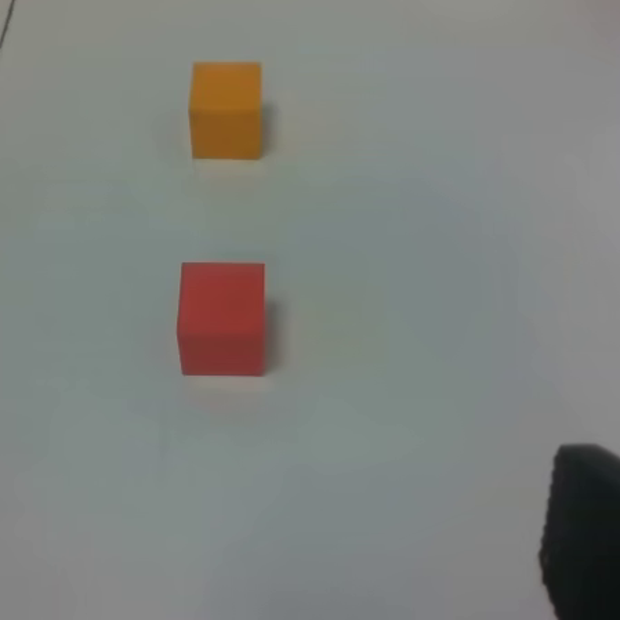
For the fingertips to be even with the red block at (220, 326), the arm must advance 252 millimeters.
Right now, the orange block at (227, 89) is 394 millimeters from the gripper tips.
